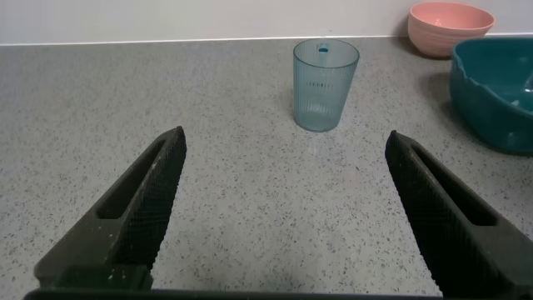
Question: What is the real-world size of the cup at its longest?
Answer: Around 13 centimeters.

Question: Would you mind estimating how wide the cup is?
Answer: Around 7 centimeters.

